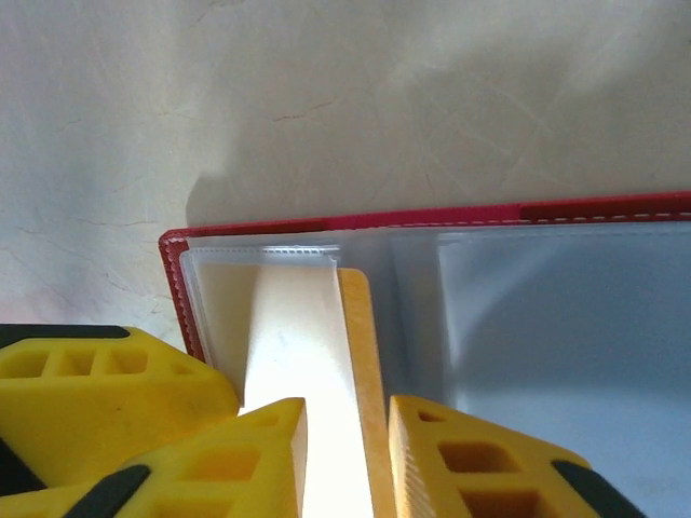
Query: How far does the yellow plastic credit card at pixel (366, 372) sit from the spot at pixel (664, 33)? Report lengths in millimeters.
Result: 81
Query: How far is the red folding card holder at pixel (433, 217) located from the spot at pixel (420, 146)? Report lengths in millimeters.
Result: 15
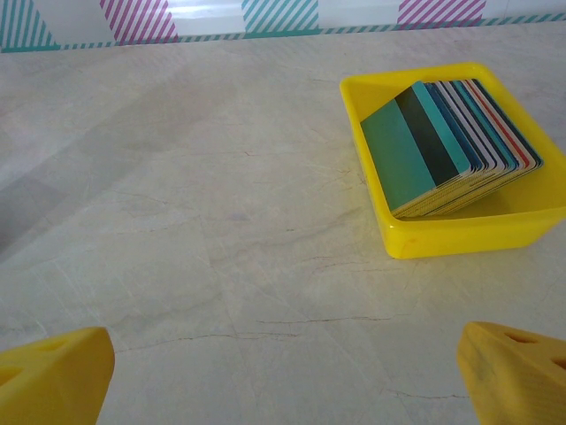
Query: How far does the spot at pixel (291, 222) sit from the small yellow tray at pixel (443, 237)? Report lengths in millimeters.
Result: 85
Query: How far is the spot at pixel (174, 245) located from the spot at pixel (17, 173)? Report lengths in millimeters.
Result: 164
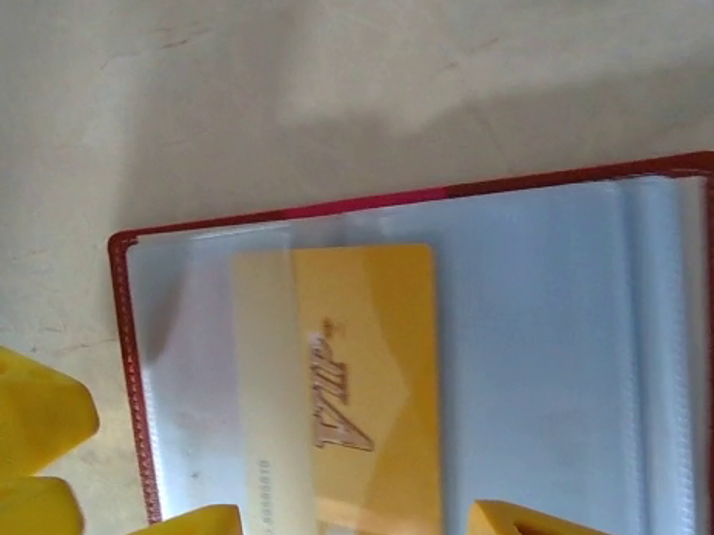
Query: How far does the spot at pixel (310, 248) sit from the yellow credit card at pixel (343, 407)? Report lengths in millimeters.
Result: 40
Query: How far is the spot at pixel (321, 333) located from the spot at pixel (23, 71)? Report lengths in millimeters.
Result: 134
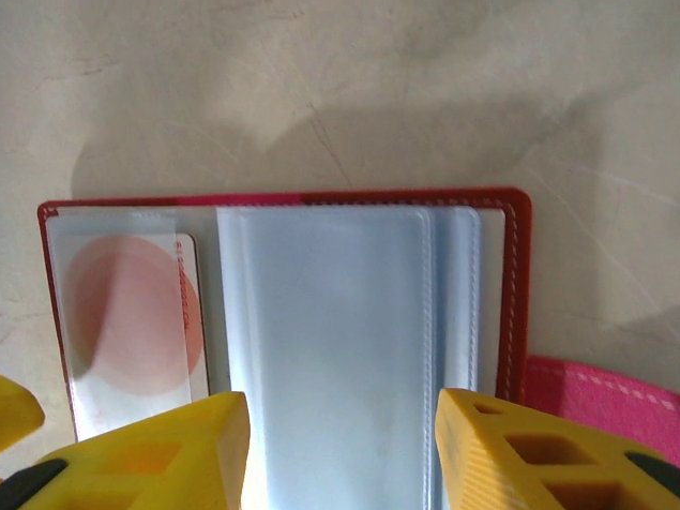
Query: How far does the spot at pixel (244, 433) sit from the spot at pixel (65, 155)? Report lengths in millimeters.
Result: 121
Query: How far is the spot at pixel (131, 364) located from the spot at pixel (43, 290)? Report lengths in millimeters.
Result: 59
